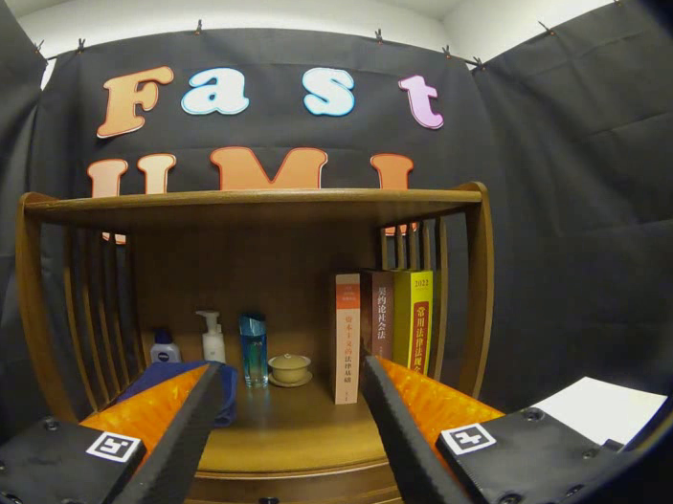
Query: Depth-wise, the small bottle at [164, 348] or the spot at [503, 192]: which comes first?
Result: small bottle at [164, 348]
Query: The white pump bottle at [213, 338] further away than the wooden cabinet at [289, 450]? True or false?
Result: true
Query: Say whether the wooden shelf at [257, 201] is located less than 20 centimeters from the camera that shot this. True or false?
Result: false
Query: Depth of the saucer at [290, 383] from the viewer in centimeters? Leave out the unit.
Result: 58.0
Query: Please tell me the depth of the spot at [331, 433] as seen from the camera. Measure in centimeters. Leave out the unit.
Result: 41.7
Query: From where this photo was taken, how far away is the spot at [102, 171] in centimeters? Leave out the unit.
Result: 77.8
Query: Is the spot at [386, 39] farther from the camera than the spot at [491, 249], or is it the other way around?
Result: spot at [386, 39]
